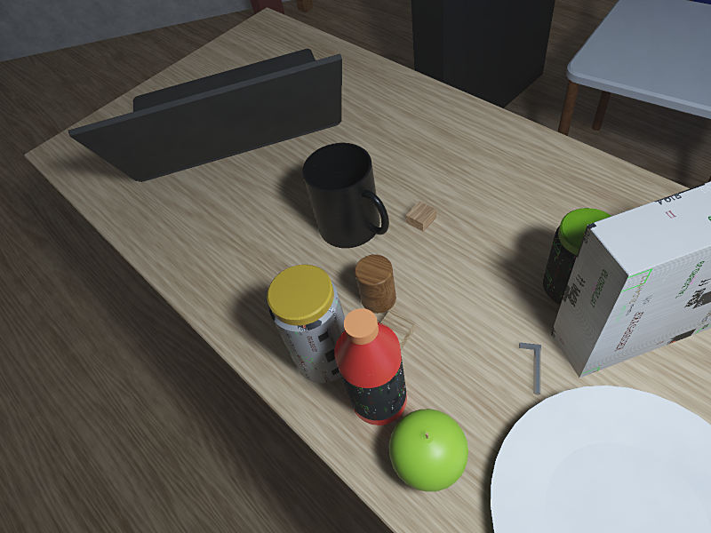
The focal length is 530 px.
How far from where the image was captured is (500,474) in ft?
1.721

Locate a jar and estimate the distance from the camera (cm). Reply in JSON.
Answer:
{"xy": [307, 319], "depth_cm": 51.7}

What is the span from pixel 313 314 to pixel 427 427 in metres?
0.156

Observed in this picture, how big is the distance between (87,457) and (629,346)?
1.317 m

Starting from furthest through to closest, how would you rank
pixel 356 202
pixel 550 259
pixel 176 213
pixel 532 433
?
pixel 176 213
pixel 356 202
pixel 550 259
pixel 532 433

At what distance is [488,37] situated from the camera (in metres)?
1.616

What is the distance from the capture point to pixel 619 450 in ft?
1.772

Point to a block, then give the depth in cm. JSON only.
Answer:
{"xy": [399, 326], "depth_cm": 64.4}

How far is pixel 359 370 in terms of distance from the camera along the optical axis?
49.4 cm

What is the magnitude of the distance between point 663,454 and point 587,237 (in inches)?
9.53

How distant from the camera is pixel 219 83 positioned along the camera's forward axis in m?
1.016

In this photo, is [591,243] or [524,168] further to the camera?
[524,168]

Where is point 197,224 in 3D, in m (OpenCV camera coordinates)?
(-0.243, -0.065, 0.817)

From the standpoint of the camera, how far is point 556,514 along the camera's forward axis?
51.3cm

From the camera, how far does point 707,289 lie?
1.683ft

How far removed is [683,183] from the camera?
5.325ft

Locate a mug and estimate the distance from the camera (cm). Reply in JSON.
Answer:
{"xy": [347, 206], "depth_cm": 68.2}

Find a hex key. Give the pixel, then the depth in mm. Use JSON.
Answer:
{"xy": [537, 365], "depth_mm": 603}

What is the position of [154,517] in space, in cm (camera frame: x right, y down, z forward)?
(-47.2, 58.9, 124.5)

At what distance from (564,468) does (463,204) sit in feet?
1.241

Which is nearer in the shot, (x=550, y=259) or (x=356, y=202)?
(x=550, y=259)
